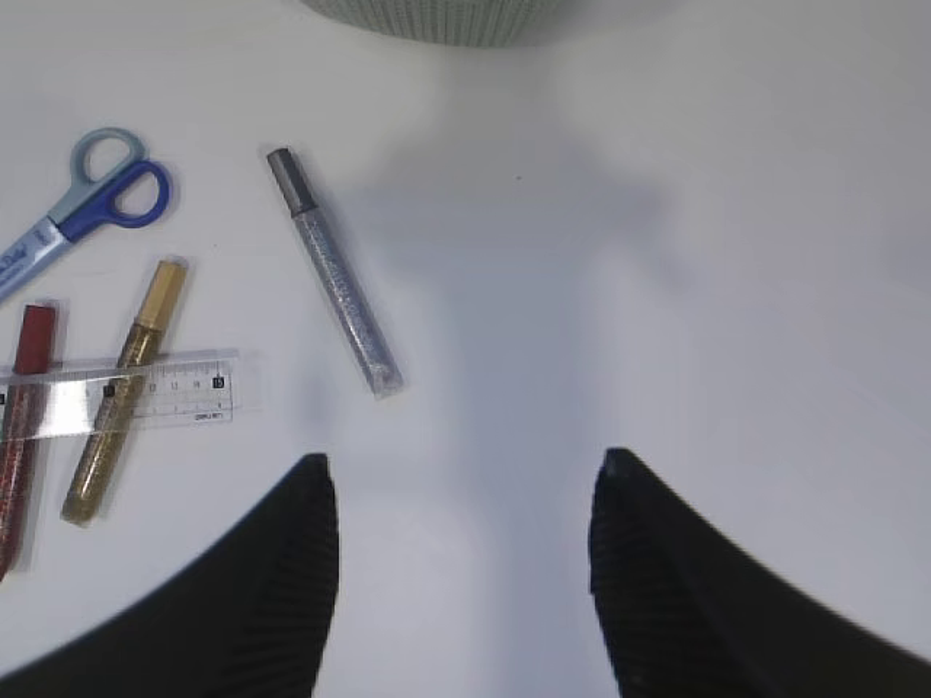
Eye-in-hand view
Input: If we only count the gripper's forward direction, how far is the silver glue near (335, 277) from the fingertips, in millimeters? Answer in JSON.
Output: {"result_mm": 223}
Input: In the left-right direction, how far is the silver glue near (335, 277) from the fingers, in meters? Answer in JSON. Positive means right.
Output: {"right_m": -0.057}
